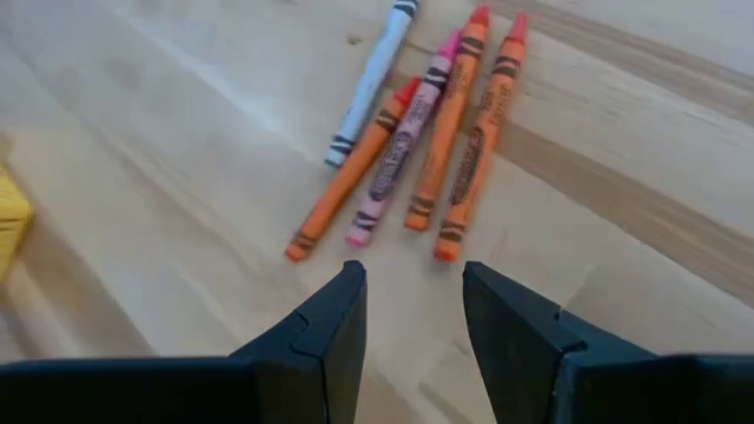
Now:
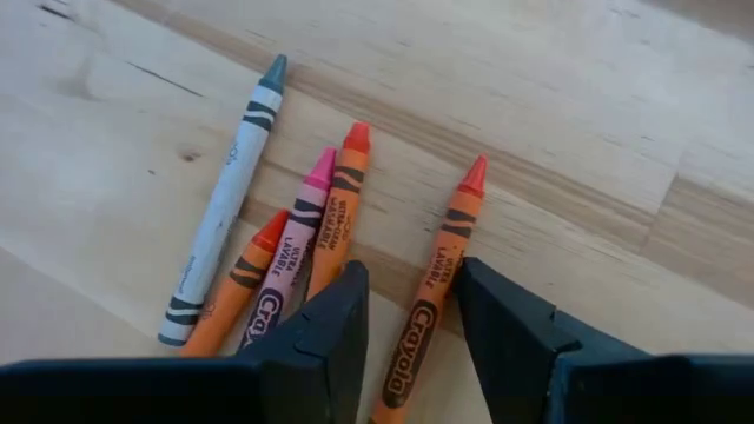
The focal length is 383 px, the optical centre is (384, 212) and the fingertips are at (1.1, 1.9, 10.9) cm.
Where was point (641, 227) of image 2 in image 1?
[743, 94]
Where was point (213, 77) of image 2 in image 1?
out of view
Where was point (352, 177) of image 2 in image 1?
[474, 46]
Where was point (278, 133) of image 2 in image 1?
[419, 21]
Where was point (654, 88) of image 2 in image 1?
out of view
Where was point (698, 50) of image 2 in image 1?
out of view
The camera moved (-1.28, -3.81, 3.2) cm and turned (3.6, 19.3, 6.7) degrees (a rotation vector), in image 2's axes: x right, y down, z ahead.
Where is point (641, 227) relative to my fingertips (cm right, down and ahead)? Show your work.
Match in image 1: (743, 94)
Lens distortion: small
Corrected for the turn = (743, 94) rotated by (-3.6, -19.3, -6.7) degrees = (539, 115)
Disparity in y = 115 - 227 = -112 px
Pixels from centre = 115 - 212 = -97 px
Depth = (focal length × move down - pixels from centre × move ahead) / disparity = (383 × (-3.81) - (-97) × 3.2) / (-112) = (-1459.23 - (-310.4)) / (-112) = -1148.83 / (-112) = 10.3 cm
Right of the camera = (x - centre x) × depth / focal length = (641 - 384) × 10.3 / 383 = 6.9 cm
Down from the camera = (y - centre y) × depth / focal length = (227 - 212) × 10.3 / 383 = 0.4 cm
From the fingertips = (right, down, depth) - fingertips = (6.9, 0.4, 10.3) - (1.1, 1.9, 10.9) = (5.8, -1.5, -0.6) cm
Between the fingers? no
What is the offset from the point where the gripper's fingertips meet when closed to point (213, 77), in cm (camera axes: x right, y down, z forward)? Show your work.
Match in image 1: out of view, so can't triangulate
Estimated depth ≈ 11.1 cm
Right of the camera = (x - centre x) × depth / focal length = (213 - 384) × 11.1 / 383 = -5.0 cm
Down from the camera = (y - centre y) × depth / focal length = (77 - 212) × 11.1 / 383 = -3.9 cm
From the fingertips = (right, down, depth) - fingertips = (-5.0, -3.9, 11.1) - (1.1, 1.9, 10.9) = (-6.1, -5.8, 0.2) cm
Between the fingers? no
